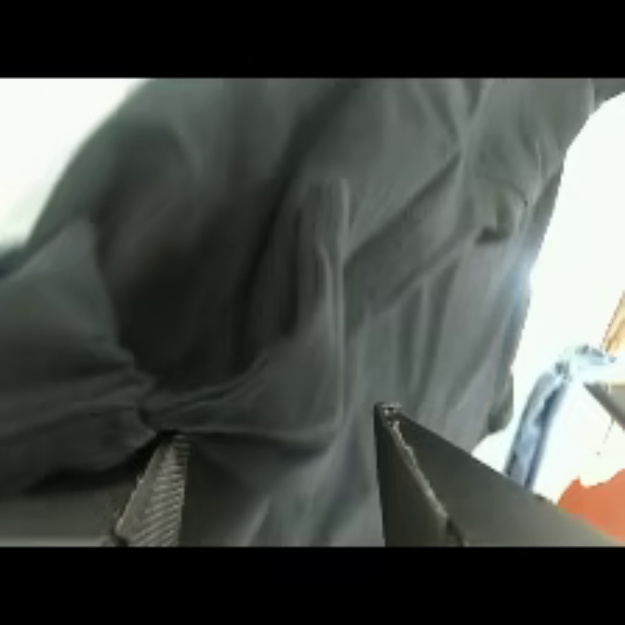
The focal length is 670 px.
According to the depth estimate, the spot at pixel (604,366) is 76.5 cm from the camera.
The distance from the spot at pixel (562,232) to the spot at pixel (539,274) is 4.1 cm.
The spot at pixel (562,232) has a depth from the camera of 55.8 cm.
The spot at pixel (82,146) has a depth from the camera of 18.9 cm.
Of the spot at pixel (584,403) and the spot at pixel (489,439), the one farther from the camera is the spot at pixel (584,403).
